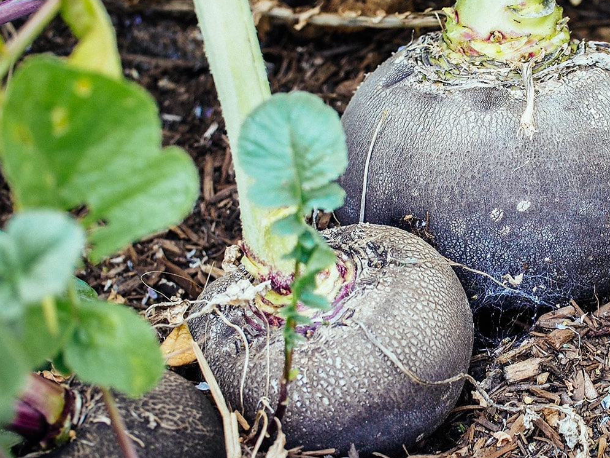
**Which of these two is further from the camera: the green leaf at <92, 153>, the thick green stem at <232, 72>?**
the thick green stem

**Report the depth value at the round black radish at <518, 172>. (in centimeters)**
43.8 centimetres

